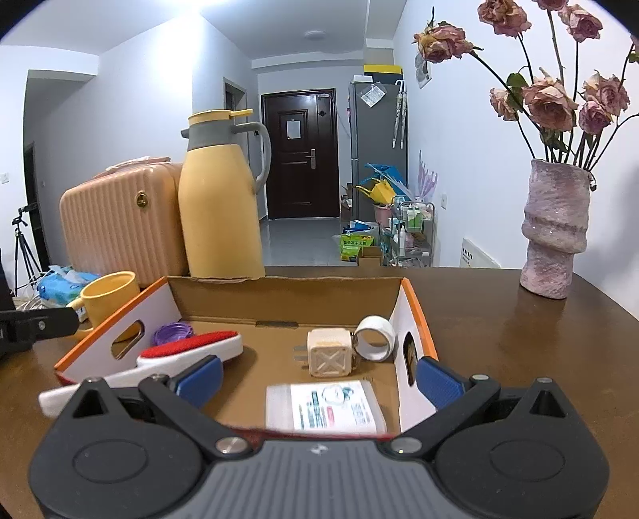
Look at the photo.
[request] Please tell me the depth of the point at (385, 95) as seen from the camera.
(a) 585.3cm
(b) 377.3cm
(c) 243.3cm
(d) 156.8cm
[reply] (c) 243.3cm
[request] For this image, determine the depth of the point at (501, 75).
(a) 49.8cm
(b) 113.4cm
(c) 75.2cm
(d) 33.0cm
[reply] (c) 75.2cm
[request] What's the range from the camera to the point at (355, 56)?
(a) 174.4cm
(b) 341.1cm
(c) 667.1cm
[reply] (b) 341.1cm
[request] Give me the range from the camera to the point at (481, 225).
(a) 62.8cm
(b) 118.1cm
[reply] (b) 118.1cm
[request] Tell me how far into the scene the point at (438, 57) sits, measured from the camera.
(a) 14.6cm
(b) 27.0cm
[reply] (b) 27.0cm
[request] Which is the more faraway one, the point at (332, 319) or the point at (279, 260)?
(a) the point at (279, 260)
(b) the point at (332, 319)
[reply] (a) the point at (279, 260)
